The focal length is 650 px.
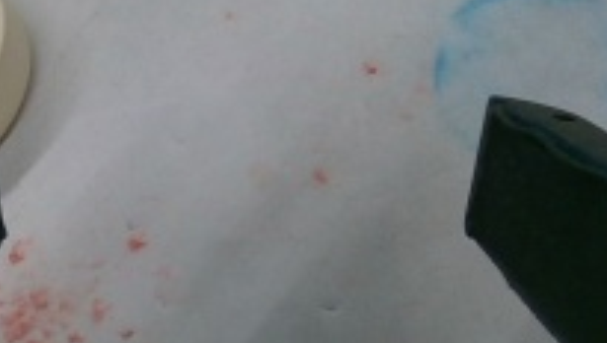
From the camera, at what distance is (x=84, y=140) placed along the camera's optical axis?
0.536 feet

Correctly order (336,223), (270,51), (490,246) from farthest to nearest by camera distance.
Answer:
1. (270,51)
2. (336,223)
3. (490,246)

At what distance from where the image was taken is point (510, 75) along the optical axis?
0.493 feet

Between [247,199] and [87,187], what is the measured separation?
42 millimetres

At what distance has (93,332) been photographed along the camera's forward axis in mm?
142

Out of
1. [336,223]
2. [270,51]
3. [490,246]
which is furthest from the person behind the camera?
[270,51]

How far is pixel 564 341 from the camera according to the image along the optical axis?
90 mm

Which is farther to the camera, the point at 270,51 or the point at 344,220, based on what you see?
the point at 270,51

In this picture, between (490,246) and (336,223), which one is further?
(336,223)

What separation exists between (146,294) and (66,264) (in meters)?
0.023

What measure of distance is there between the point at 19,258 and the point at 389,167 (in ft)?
0.304

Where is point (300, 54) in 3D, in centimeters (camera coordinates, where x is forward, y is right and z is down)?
(16.2, -0.1, -2.9)

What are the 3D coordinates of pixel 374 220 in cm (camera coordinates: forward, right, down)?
(14.2, 1.5, 1.0)

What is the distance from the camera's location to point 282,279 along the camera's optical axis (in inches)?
5.53

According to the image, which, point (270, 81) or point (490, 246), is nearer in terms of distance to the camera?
point (490, 246)

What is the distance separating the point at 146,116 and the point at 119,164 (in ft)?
0.047

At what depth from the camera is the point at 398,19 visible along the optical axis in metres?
0.161

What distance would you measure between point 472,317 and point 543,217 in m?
0.046

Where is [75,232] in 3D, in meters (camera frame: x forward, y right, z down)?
(0.153, -0.057, 0.015)

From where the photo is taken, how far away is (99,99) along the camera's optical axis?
6.61 inches

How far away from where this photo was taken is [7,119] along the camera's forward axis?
0.165 m

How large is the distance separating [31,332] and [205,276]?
45 mm

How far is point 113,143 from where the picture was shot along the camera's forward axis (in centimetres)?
16.1
